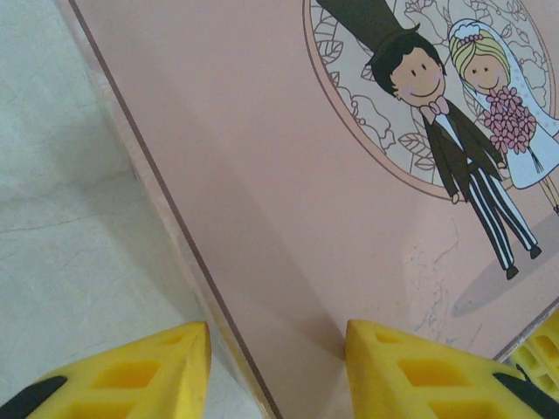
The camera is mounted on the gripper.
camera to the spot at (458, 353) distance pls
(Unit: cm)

Close to 7.1 cm.

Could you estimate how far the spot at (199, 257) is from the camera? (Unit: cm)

Around 8.6 cm.

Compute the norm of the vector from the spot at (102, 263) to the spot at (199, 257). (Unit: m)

About 0.092 m apart.

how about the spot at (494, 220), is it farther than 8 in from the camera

No

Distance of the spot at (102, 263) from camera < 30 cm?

Yes

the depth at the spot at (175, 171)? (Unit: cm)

Close to 8.8 cm.

